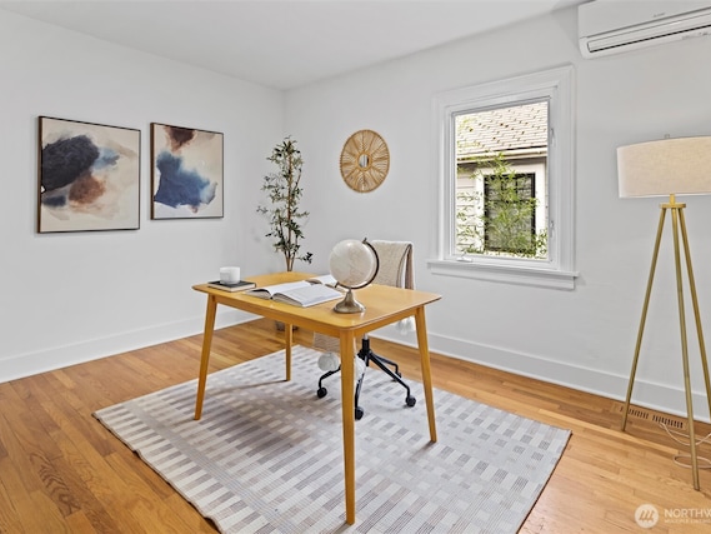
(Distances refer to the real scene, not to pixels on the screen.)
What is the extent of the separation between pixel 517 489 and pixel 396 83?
3.14m

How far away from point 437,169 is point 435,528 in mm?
2592

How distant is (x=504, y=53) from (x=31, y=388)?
3961mm

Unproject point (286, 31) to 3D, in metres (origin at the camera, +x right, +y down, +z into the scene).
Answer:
(-0.50, -1.72, 3.14)

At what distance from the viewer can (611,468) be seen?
199 cm

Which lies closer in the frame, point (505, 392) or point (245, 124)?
point (505, 392)

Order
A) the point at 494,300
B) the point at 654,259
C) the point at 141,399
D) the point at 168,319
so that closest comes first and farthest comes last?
the point at 654,259, the point at 141,399, the point at 494,300, the point at 168,319

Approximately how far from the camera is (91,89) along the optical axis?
3247 millimetres

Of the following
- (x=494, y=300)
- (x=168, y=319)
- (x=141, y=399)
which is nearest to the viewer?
(x=141, y=399)

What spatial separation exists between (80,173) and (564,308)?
3.62 meters

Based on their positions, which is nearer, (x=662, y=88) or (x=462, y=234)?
(x=662, y=88)

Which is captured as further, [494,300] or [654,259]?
[494,300]

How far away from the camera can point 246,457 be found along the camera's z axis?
2044mm

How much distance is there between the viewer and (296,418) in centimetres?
243

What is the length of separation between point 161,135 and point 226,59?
868 millimetres

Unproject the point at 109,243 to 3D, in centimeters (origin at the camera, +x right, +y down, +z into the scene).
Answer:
(-198, -19, 343)

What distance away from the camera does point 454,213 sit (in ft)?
11.4

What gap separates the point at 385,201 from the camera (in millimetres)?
3840

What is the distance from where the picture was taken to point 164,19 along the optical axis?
2924 millimetres

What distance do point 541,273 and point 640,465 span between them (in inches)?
51.6

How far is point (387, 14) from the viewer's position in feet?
9.35

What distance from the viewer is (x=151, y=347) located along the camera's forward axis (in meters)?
3.66

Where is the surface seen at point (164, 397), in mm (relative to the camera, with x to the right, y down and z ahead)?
(-1200, 815, 2680)
